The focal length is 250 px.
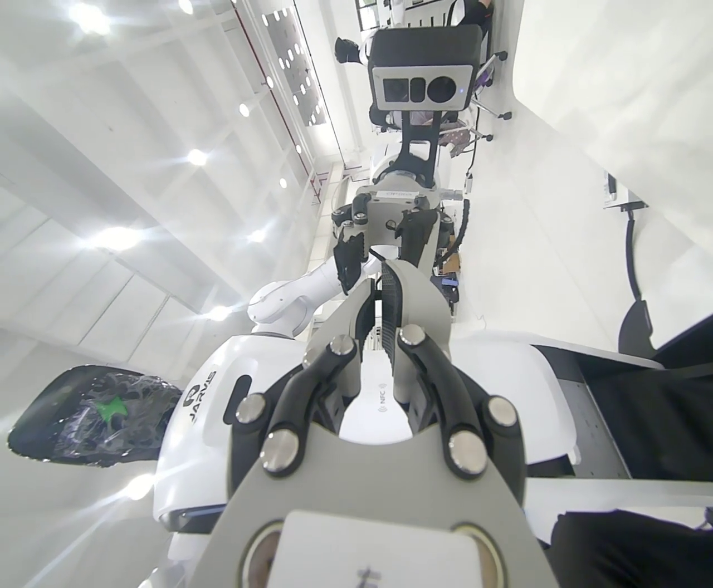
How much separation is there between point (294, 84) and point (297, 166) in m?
1.90

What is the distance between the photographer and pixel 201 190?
14.668 ft

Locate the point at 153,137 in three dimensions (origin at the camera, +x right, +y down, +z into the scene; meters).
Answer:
(-3.481, -2.121, 3.848)

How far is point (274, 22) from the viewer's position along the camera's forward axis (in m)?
5.51

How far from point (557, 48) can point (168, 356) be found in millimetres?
5334

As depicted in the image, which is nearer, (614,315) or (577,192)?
(614,315)

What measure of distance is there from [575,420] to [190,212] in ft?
17.70

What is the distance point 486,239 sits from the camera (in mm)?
2832

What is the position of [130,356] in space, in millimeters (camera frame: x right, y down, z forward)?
(-3579, 1174, 3584)

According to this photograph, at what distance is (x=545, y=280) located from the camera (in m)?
1.69

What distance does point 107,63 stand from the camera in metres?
3.35

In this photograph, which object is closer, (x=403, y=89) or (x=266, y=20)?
(x=403, y=89)

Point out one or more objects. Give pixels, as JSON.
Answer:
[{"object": "thin black plastic zip tie", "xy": [380, 255]}]

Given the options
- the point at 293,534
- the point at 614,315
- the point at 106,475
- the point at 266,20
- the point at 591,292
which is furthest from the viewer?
the point at 266,20

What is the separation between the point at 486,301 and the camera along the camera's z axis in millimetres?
3053

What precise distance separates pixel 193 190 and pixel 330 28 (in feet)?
14.42

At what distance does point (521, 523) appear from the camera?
5.0 cm

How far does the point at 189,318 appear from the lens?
4.28 metres
